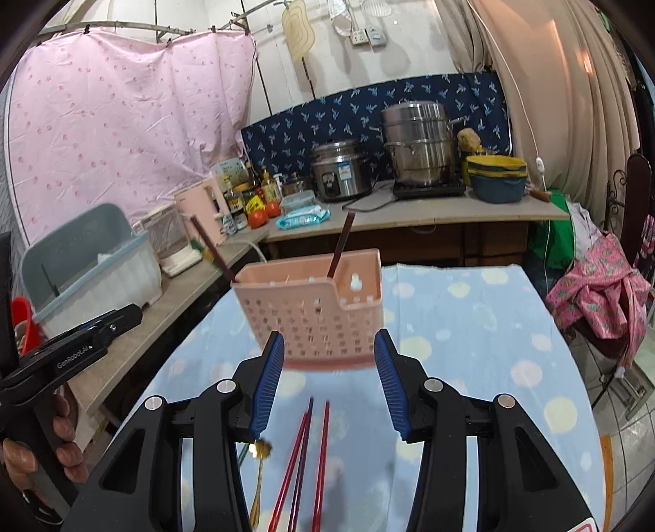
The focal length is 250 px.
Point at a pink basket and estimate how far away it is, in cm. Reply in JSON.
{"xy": [328, 322], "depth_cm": 30.5}
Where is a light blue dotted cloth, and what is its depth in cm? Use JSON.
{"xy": [481, 331], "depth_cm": 33.0}
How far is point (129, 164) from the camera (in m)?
0.659
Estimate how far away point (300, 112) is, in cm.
114.9
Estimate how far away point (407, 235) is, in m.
0.846
